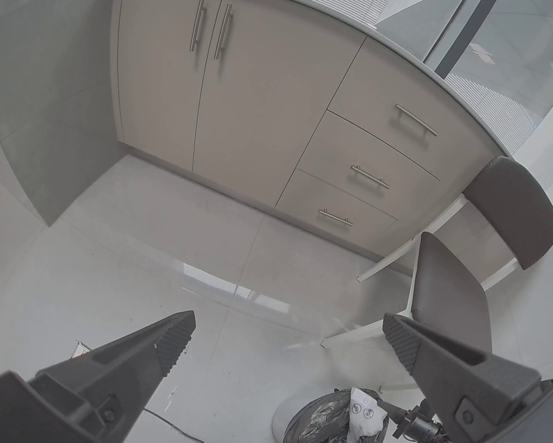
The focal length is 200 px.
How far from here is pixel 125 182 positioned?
2.541ft

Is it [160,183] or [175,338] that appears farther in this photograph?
[160,183]

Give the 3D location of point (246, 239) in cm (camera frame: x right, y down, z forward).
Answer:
(-12.2, 7.5, 83.1)

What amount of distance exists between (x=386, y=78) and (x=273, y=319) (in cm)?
80.7

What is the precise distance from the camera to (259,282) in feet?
2.435

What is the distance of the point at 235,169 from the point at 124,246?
0.497 metres

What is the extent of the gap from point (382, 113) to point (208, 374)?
89.5 cm

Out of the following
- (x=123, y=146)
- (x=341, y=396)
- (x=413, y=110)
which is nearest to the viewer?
(x=341, y=396)

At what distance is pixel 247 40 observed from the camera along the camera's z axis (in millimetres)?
409

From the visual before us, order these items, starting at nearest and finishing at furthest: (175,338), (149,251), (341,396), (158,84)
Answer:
1. (175,338)
2. (341,396)
3. (158,84)
4. (149,251)

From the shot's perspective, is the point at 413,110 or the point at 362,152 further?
the point at 362,152

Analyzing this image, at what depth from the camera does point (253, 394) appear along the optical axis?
0.503m

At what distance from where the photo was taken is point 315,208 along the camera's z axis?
0.783 metres

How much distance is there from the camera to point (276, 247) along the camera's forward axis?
85.9cm

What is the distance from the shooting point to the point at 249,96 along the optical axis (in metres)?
0.524

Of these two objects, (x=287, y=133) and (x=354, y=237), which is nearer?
(x=287, y=133)

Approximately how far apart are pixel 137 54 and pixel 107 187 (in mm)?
551

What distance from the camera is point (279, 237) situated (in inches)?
35.24

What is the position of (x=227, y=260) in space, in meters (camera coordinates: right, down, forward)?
(-0.185, 0.147, 0.750)

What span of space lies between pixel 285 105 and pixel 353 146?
0.234 metres

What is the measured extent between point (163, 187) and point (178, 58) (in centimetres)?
53.8

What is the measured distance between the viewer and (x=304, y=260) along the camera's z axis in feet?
2.851

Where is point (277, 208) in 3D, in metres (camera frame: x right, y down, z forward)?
(0.002, -0.053, 0.832)
